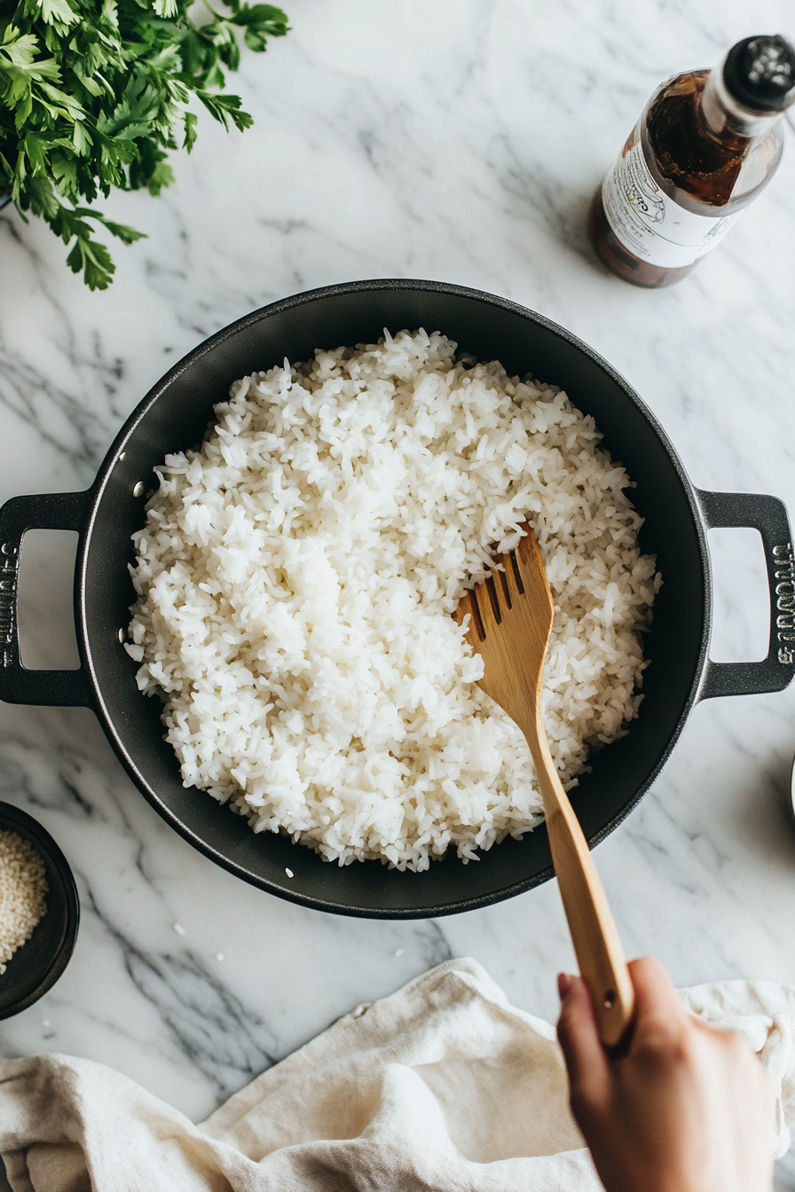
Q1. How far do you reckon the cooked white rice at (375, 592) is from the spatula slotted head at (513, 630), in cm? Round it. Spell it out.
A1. seven centimetres

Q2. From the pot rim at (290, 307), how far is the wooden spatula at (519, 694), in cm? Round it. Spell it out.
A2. twenty-one centimetres

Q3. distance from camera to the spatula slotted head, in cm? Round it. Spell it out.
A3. sixty-one centimetres

